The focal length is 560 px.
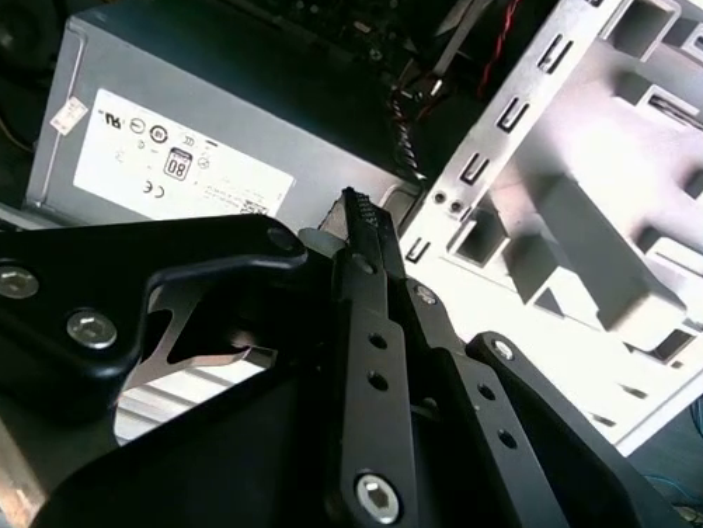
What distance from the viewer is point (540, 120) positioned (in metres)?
0.358

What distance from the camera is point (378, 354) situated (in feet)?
0.300

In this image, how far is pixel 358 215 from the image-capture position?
0.488 feet

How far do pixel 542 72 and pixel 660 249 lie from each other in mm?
271

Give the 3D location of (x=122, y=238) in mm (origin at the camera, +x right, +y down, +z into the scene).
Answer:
(-39, -4, 92)

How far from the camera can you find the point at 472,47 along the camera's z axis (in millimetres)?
187

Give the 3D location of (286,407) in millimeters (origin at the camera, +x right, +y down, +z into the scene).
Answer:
(-10, 21, 83)

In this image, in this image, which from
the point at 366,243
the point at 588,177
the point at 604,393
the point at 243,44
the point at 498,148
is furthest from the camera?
the point at 604,393

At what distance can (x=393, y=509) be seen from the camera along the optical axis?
6.4 centimetres

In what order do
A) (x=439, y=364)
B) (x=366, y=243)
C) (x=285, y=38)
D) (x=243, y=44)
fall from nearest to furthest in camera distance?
1. (x=439, y=364)
2. (x=366, y=243)
3. (x=243, y=44)
4. (x=285, y=38)

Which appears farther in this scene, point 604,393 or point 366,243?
point 604,393

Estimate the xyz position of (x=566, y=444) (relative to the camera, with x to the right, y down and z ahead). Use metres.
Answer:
(0.037, 0.032, 0.099)

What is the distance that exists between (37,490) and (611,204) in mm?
395

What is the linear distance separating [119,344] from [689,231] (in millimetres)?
423

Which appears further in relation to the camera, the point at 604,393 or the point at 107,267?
the point at 604,393

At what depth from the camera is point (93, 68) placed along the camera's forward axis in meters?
0.188

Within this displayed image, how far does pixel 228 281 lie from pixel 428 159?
0.154m

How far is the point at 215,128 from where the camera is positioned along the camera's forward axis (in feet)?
0.660

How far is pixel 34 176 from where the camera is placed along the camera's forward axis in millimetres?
209

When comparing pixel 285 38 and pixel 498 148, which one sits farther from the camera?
pixel 285 38

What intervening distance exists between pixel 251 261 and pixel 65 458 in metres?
0.047

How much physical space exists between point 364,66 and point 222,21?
8.9cm

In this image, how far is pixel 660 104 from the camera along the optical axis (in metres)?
0.330
